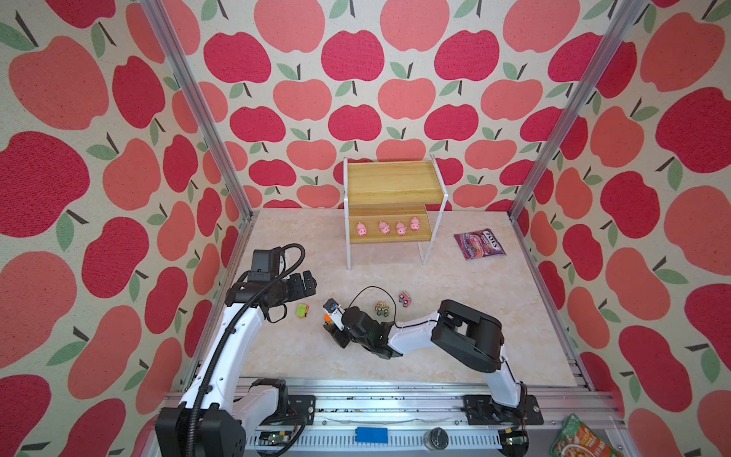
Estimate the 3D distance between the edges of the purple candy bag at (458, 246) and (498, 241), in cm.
15.8
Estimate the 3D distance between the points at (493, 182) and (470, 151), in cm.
20.2
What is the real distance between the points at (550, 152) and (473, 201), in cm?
33.2
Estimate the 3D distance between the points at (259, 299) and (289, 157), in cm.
69.5
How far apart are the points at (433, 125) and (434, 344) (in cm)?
76.0
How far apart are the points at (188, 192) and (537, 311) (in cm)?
119.8
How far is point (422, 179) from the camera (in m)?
0.877
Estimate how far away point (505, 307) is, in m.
0.949
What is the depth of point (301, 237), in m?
1.145
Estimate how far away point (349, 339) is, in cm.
79.9
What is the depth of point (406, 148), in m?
1.042
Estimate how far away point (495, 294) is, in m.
0.982
